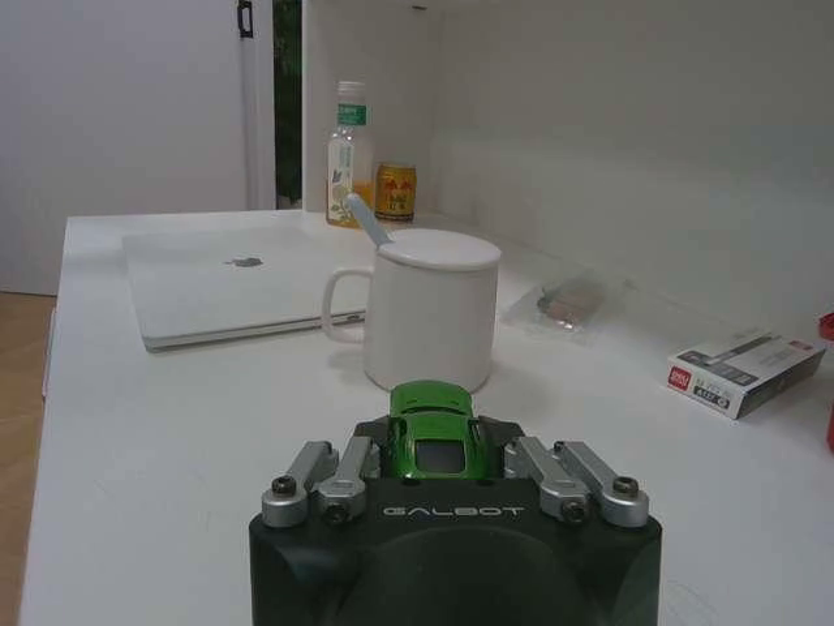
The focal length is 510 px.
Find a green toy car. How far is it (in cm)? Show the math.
Position in the image: (430, 434)
Edges: (390, 429), (477, 429)
Apparent size = 477 - 390 = 87 px
Real size ≈ 3.3 cm
Distance = focal length × real size / apparent size = 510 × 3.3 / 87 = 19.3 cm
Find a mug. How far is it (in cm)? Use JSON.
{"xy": [430, 309], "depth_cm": 31.7}
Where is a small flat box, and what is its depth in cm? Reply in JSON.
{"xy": [743, 371], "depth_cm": 36.5}
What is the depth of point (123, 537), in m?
0.22
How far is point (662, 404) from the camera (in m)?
0.36
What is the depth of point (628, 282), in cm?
60.4
